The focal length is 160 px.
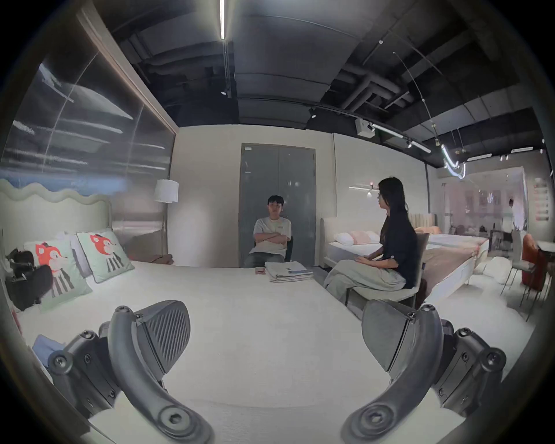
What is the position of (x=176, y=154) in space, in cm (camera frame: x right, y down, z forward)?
(-195.8, -132.1, 261.9)

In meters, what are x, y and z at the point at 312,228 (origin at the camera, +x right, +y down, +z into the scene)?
(0.666, 0.100, 3.072)

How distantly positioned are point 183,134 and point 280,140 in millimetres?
1948

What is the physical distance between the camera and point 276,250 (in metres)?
1.810

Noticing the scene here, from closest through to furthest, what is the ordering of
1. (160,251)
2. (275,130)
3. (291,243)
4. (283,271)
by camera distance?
1. (283,271)
2. (291,243)
3. (160,251)
4. (275,130)

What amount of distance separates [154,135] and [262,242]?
2.407m

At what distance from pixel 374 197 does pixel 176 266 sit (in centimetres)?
379.1

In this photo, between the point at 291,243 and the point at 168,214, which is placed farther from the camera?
the point at 168,214

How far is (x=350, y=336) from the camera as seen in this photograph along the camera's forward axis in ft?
1.537

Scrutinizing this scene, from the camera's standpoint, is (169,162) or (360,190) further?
(360,190)

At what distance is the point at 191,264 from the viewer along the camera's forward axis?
8.890 ft

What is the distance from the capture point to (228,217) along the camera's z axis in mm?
2809

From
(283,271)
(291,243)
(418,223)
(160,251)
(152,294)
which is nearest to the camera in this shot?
(152,294)

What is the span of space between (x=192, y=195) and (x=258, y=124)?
1836mm

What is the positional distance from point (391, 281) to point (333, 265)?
5.456ft

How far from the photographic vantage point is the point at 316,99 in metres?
2.048

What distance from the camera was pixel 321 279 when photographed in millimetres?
2518

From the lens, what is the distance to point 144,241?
1868 millimetres

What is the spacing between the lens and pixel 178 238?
265.9 cm

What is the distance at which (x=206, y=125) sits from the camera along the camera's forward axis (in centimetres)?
269.1

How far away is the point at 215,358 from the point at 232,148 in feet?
10.123

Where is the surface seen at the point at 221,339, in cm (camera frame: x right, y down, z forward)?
(-19.4, 40.3, 45.4)
